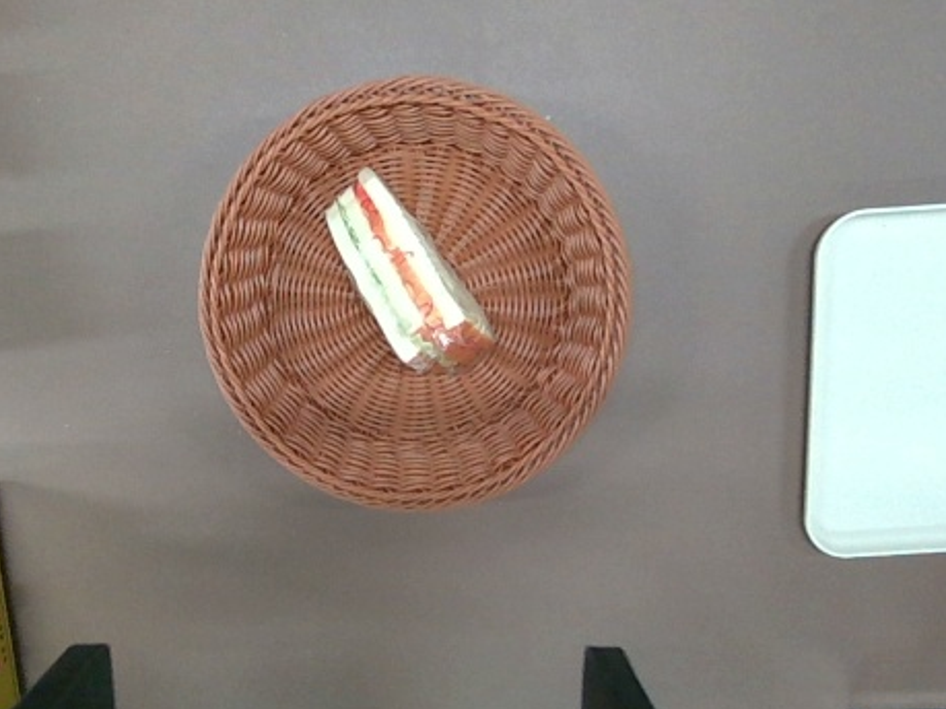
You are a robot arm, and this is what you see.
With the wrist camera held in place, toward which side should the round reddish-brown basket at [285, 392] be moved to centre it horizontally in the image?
right

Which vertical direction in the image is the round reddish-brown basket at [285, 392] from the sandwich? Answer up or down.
down

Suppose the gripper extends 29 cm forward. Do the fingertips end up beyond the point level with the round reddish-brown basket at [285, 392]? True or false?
false

